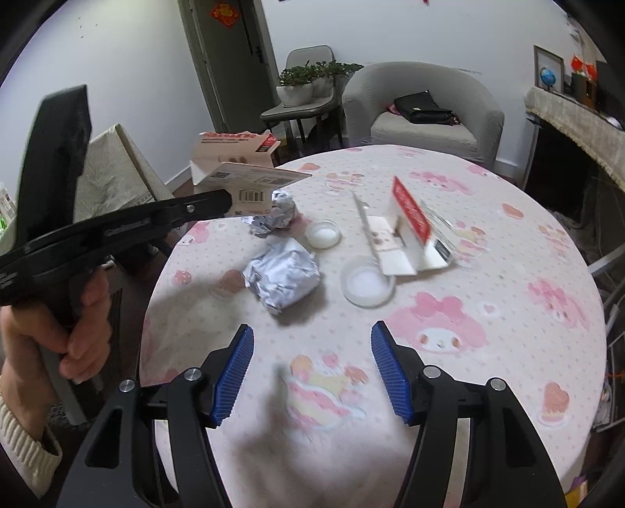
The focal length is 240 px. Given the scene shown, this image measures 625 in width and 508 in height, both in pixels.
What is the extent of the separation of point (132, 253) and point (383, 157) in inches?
52.83

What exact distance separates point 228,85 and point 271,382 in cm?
264.9

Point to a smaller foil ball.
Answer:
(273, 213)

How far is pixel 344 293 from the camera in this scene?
17.8cm

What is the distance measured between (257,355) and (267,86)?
9.992ft

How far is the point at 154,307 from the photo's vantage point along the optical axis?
0.200 metres

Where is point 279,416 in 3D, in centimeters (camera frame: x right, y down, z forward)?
(-1.9, 9.2, 12.3)

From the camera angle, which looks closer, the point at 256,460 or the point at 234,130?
the point at 256,460

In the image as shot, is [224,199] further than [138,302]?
No

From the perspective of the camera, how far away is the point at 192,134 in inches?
70.15

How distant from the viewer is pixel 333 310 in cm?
17.0

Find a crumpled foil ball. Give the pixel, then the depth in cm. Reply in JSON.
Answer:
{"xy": [281, 277], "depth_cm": 15.6}

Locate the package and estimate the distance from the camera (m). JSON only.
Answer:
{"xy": [242, 172], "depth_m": 0.147}

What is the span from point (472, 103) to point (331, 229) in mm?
1092

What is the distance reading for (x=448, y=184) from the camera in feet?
0.837

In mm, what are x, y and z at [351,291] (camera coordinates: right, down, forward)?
(30, 21, 178)

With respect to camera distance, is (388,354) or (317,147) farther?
(317,147)

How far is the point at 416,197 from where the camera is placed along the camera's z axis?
245mm

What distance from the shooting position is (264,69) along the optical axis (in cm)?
208.4

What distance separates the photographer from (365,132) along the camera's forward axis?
0.919 m
